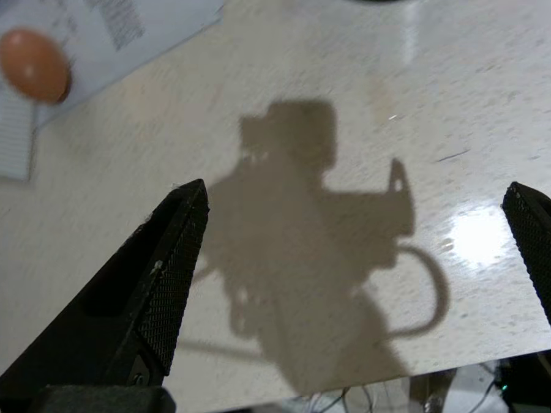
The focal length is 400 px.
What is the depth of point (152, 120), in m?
0.33
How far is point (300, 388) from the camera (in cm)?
31.5
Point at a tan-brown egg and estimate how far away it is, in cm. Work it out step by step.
Location: (32, 65)
Edges: (19, 92), (50, 38)
Apparent size = √((50 - 19)² + (92 - 38)²) = 62 px
Actual size ≈ 5.0 cm
Depth = focal length × actual size / apparent size = 400 × 5.0 / 62 = 32.3 cm
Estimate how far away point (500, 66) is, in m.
0.28
